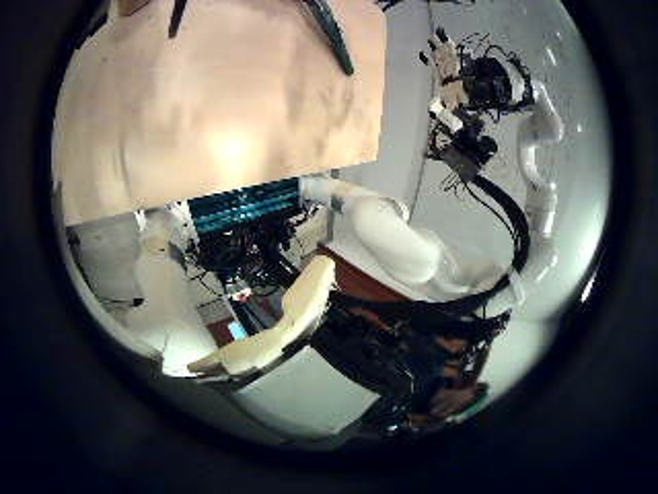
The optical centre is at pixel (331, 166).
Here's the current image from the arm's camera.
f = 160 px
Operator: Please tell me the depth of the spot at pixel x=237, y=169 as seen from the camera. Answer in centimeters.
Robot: 30.7 centimeters
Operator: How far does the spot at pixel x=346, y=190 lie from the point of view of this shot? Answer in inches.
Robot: 16.8 inches
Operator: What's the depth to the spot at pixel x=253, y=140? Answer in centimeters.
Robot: 32.1 centimeters
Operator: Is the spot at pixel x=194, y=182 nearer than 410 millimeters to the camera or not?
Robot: Yes
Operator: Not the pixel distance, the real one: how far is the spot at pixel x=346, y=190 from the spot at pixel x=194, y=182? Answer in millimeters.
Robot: 365 millimeters
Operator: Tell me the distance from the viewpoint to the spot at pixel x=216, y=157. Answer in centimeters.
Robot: 26.9 centimeters
